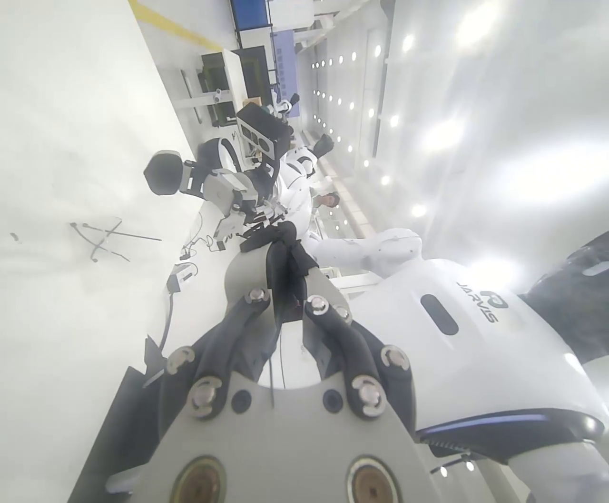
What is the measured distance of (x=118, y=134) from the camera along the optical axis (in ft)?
1.202

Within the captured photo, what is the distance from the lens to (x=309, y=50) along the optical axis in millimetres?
5517

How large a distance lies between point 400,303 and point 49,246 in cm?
49.2

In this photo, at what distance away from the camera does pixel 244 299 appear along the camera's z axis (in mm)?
96

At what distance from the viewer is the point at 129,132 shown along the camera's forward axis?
15.55 inches

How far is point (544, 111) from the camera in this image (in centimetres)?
264.5

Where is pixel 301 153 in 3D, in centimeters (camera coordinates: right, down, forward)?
(10.1, -110.1, 241.6)

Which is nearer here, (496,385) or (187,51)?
(496,385)

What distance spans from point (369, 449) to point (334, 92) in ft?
24.193

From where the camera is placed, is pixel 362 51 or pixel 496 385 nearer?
pixel 496 385

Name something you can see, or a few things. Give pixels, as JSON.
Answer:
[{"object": "thin black strand", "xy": [271, 375]}]

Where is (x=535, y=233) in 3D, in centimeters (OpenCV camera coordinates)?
(337.3, -23.2, 295.2)

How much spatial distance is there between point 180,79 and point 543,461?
121.21 inches

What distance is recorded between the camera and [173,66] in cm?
202.4

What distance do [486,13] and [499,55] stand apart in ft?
2.128

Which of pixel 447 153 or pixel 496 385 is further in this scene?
pixel 447 153

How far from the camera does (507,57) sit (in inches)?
112.60

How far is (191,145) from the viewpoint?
217.4cm
